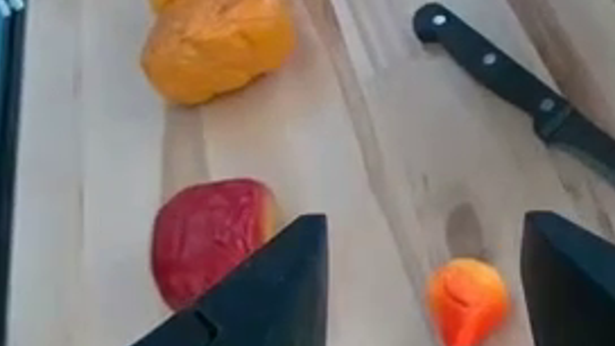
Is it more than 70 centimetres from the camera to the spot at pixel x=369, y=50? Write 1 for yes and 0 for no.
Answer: 0
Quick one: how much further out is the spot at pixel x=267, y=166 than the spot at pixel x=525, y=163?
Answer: Approximately 6.7 centimetres
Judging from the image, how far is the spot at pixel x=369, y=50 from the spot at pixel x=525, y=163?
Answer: Approximately 11.5 centimetres
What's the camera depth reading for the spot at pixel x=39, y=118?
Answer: Approximately 49.6 centimetres
